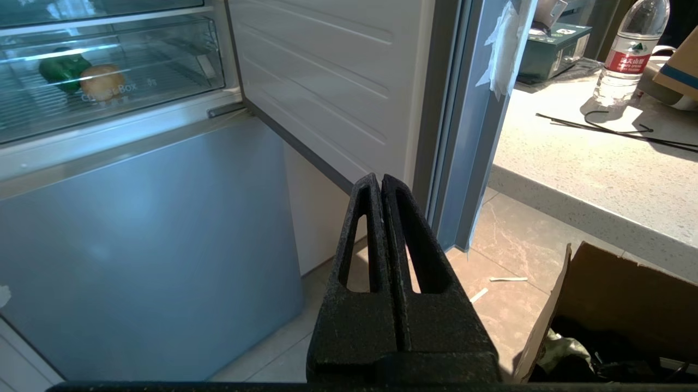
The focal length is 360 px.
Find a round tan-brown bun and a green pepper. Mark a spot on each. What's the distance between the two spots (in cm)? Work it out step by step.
Round tan-brown bun: pixel (100, 86), depth ≈ 66.7 cm
Green pepper: pixel (61, 68), depth ≈ 61.3 cm
Offset in the image plane ≈ 3.2 cm
Depth offset = 66.7 - 61.3 = 5.4 cm
Straight-line distance = √(offset in the image plane² + depth offset²) = √(3.2² + 5.4²) = 6.3 cm
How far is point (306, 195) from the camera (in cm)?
115.8
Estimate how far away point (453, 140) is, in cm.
33.8
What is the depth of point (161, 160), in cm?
70.0
